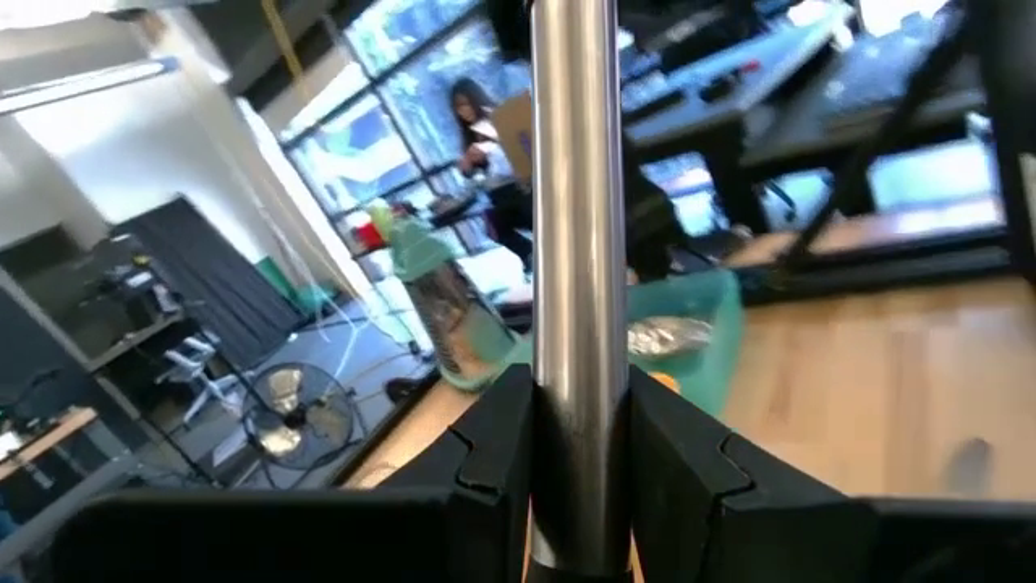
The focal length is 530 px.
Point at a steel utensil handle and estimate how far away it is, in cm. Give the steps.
Location: (577, 211)
Endpoints: (536, 291), (624, 291)
Apparent span = 624 - 536 = 88 px
Actual span ≈ 1.5 cm
Distance from the camera = focal length · actual span / apparent span = 530 · 1.5 / 88 = 9.0 cm
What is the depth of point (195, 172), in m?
4.092
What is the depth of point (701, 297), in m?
0.615
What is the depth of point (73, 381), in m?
2.775
